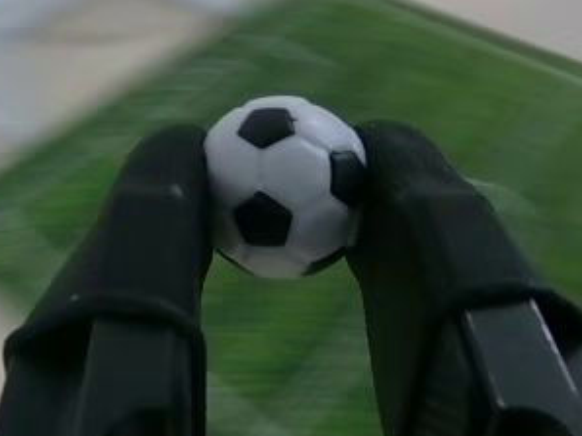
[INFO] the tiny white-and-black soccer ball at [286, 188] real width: 1.6 centimetres
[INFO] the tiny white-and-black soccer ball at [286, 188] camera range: 8.7 centimetres
